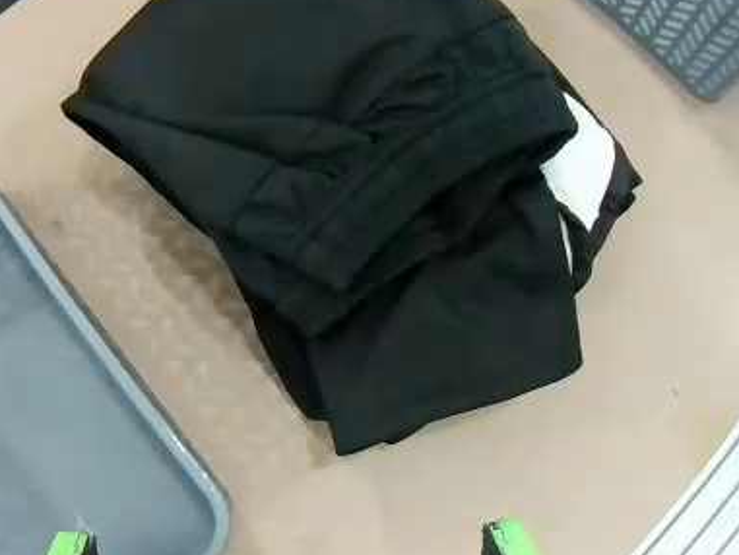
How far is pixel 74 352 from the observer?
405 millimetres

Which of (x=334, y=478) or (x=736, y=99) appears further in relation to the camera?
(x=736, y=99)

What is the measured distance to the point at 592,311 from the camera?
1.453ft

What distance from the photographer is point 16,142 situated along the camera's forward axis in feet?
1.460

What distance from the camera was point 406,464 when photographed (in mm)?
406

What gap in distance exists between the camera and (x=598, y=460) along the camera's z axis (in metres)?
0.416

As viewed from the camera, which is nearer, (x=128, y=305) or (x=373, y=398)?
(x=373, y=398)

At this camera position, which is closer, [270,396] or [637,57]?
[270,396]

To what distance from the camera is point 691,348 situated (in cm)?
44.3

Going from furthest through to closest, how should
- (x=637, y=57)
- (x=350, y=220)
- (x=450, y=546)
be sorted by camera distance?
(x=637, y=57)
(x=450, y=546)
(x=350, y=220)

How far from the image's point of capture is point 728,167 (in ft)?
1.595

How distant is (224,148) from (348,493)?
0.211m

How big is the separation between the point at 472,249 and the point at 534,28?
25.2 cm

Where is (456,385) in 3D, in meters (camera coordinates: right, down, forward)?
(0.043, 0.051, 0.334)

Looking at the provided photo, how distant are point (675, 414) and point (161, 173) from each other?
34.9 centimetres

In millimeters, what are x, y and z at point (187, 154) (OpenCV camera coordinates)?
(-85, -59, 322)

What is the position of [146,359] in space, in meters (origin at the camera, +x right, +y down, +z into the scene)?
(-0.136, 0.050, 0.411)

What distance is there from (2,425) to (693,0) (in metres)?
0.539

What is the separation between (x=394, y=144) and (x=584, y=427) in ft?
0.730

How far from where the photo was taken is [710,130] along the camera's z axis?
493 millimetres

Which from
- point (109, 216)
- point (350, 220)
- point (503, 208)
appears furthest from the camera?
point (109, 216)

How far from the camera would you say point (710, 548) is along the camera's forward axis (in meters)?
0.542

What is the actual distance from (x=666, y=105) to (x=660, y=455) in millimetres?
256
